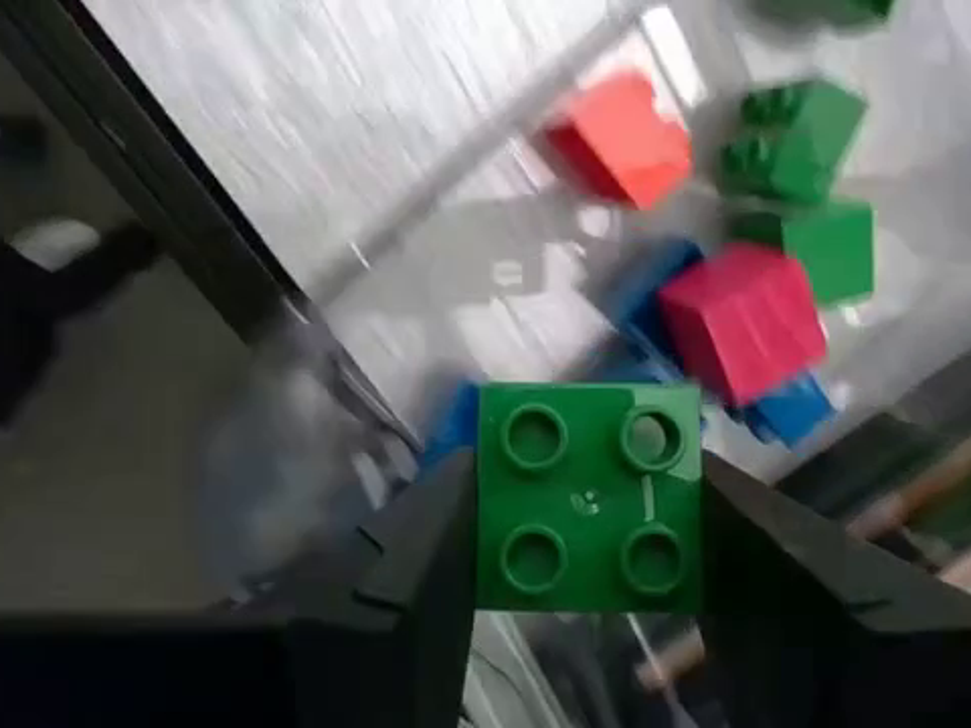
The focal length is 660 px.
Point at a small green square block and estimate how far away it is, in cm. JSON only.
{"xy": [587, 445], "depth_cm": 9.2}
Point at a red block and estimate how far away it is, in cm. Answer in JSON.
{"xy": [739, 314], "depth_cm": 18.1}
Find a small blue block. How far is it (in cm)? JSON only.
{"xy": [462, 413], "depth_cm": 21.0}
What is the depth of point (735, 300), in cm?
18.0
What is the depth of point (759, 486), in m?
0.087
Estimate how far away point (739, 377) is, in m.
0.186
